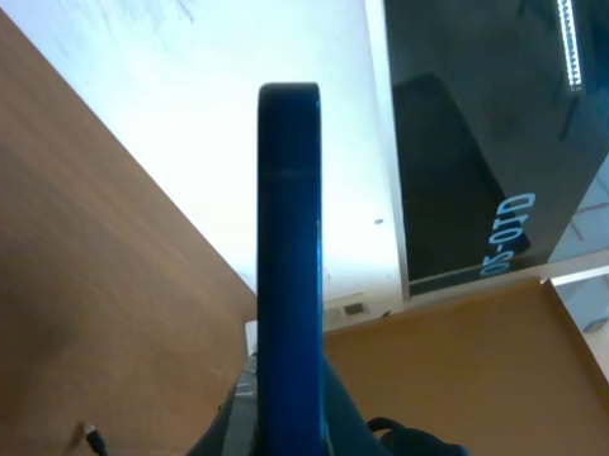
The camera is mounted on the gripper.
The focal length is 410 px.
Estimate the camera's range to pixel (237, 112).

56.6 cm

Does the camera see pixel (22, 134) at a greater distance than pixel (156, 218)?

no

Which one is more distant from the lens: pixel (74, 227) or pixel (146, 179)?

pixel (146, 179)

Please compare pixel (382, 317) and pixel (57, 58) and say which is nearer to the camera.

pixel (57, 58)

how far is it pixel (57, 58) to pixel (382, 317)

109.7 cm

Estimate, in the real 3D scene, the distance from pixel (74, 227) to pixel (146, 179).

20.4 cm

